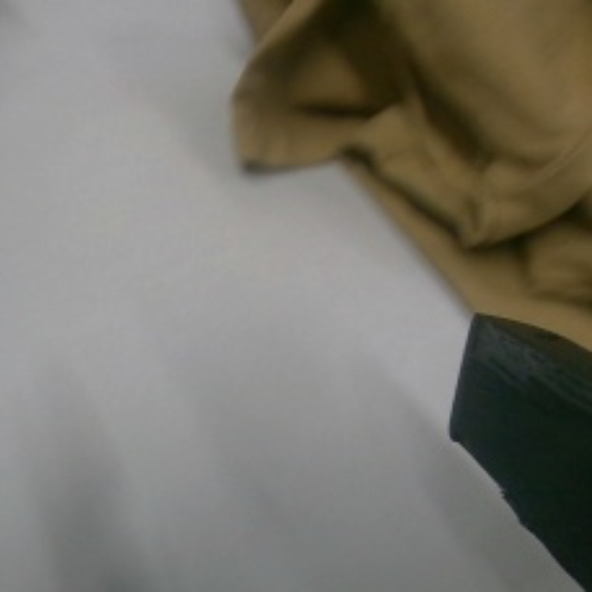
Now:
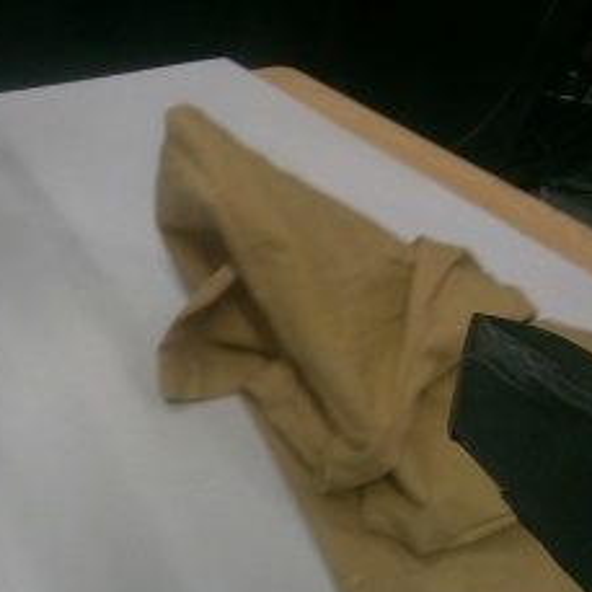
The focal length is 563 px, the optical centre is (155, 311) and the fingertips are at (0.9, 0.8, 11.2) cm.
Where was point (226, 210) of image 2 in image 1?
out of view
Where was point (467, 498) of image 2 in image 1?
out of view
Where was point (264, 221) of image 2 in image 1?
out of view
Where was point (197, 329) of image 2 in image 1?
[282, 75]
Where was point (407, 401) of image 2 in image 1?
out of view
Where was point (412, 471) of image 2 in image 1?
out of view
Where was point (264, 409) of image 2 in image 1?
[379, 165]
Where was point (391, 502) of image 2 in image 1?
[578, 248]
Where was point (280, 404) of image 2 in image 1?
[402, 154]
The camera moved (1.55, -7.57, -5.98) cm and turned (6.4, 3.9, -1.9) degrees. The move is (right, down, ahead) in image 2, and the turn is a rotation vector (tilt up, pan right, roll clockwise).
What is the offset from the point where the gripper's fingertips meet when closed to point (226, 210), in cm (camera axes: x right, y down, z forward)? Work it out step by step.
Same point in image 1: out of view, so can't triangulate
Depth ≈ 24.9 cm
Right of the camera = (x − centre x) × depth ÷ focal length = (226 − 155) × 24.9 ÷ 563 = 3.1 cm
Down from the camera = (y − centre y) × depth ÷ focal length = (210 − 311) × 24.9 ÷ 563 = -4.5 cm
From the fingertips = (right, down, depth) − fingertips = (3.1, -4.5, 24.9) − (0.9, 0.8, 11.2) = (2.2, -5.3, 13.7) cm
Is that point where the fingertips would close? no
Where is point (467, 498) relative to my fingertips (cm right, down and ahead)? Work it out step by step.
Same point in image 1: out of view, so can't triangulate
Depth ≈ 23.1 cm
Right of the camera ≈ 12.9 cm
Down from the camera ≈ 7.8 cm
From the fingertips = (right, down, depth) − fingertips = (12.9, 7.8, 23.1) − (0.9, 0.8, 11.2) = (12.0, 7.0, 11.9) cm
Is that point where the fingertips would close? no
